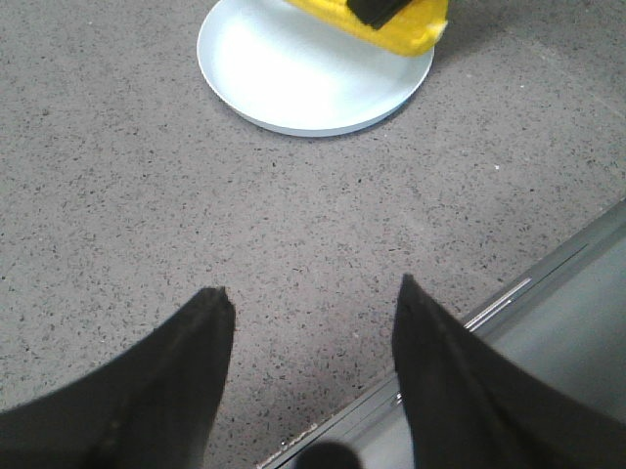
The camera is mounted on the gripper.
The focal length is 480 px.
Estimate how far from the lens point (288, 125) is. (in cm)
33.7 centimeters or so.

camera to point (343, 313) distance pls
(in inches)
Maybe 11.2 inches.

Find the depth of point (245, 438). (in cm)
25.1 centimeters or so.

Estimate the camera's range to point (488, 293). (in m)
0.288 meters from the camera.

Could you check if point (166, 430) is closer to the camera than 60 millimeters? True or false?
False

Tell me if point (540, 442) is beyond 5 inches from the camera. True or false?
False

